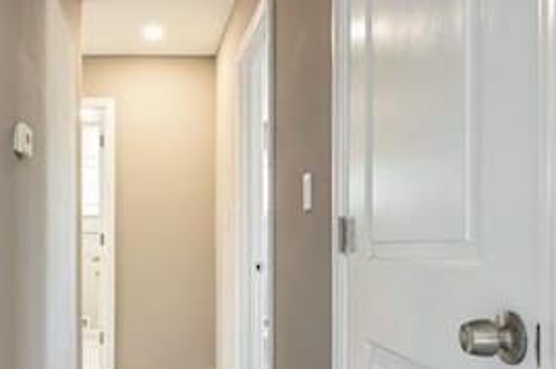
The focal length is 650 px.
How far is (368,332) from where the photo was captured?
1.50 meters

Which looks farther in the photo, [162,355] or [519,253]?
[162,355]

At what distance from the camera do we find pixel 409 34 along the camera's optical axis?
1.35m

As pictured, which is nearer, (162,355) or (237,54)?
(237,54)

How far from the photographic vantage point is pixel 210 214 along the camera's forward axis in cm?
469

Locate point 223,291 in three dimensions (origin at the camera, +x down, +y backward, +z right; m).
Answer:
(0.73, -4.35, -0.38)

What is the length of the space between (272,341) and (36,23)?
1477 millimetres

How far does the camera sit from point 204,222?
468 centimetres

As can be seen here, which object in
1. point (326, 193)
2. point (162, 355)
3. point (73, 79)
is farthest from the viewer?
point (162, 355)

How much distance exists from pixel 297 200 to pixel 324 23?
0.58 metres

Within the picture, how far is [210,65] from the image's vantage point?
481cm

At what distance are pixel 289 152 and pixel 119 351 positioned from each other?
8.81ft

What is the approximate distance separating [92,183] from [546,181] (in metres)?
4.19

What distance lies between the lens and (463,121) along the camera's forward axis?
1149 mm

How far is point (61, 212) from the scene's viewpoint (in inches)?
104

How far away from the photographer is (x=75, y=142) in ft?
10.4

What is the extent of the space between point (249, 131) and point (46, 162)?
1430 mm

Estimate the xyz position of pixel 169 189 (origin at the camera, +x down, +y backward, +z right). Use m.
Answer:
(0.04, -4.63, -0.79)

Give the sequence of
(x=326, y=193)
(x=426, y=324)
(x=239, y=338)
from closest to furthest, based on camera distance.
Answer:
(x=426, y=324) < (x=326, y=193) < (x=239, y=338)

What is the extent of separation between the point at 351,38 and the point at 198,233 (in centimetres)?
317

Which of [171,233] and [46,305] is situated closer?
[46,305]

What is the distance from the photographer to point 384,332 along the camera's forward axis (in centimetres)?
141

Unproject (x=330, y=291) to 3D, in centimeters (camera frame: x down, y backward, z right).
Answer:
(30, -183, 14)
